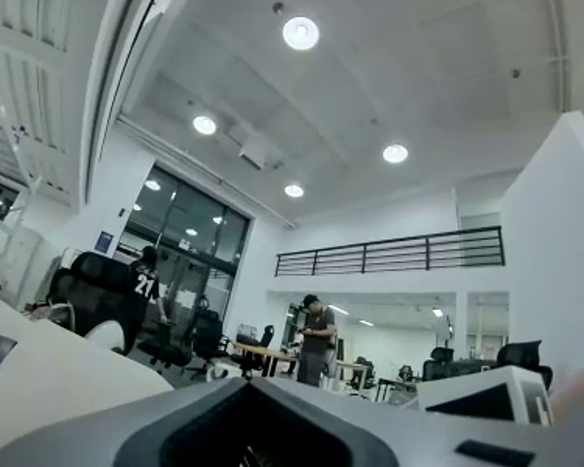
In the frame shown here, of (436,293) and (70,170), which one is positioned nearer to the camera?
(70,170)

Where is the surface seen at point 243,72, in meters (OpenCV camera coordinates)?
(-0.910, -3.550, 4.618)

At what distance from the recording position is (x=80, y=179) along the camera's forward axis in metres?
2.64

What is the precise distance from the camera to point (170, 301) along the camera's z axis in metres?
5.25

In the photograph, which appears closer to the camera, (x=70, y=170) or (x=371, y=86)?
(x=70, y=170)

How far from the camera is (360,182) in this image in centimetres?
684.3

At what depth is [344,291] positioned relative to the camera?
568.0 centimetres

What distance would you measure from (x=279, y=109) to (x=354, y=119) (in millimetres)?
1727

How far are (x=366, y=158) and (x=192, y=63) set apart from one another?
4.74 metres

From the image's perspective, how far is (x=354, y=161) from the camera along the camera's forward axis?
6.28 metres

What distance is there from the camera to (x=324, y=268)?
21.200 ft

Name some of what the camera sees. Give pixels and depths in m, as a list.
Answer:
- person (315, 337): 2.962 m

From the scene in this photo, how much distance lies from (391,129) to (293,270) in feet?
14.91

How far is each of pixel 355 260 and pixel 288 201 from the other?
3206mm

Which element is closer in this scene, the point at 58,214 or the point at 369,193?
the point at 58,214

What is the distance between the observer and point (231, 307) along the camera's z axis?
6100 millimetres

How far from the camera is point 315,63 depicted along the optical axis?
170.72 inches

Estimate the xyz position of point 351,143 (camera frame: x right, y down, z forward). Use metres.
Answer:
(1.510, -2.243, 5.864)
